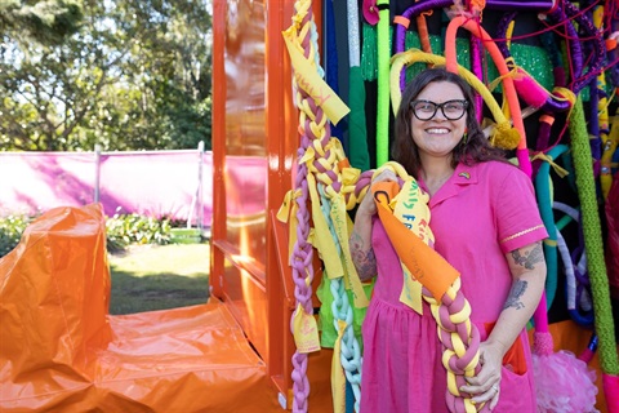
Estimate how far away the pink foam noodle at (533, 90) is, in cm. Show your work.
Edges: (514, 76), (544, 104)
Real span ≈ 16.9 cm
Span in the image = sqrt((544 - 514)^2 + (104 - 76)^2) = 41 px
Focal length ≈ 570 px
Distance from the camera = focal length * real span / span in the image = 570 * 16.9 / 41 = 235.0 cm
